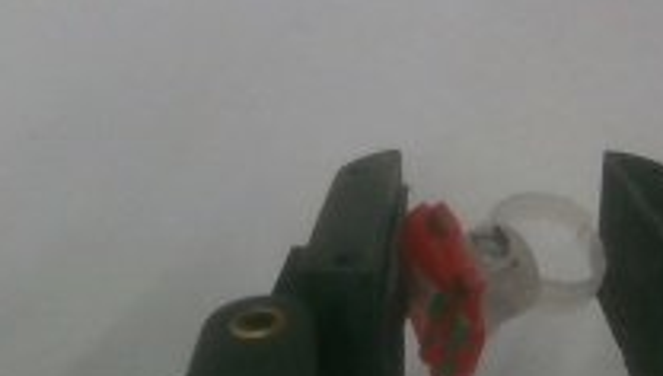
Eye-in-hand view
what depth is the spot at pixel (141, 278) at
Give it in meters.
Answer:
0.16 meters from the camera.
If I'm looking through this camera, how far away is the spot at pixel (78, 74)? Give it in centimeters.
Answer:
It's roughly 19 centimeters from the lens.
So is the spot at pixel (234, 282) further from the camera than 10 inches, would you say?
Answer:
No
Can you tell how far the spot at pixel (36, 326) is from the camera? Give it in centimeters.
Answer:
Close to 15 centimeters.
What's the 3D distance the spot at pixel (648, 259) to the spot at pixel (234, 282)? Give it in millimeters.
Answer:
Approximately 101 millimeters.
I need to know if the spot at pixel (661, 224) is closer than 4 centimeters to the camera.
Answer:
No
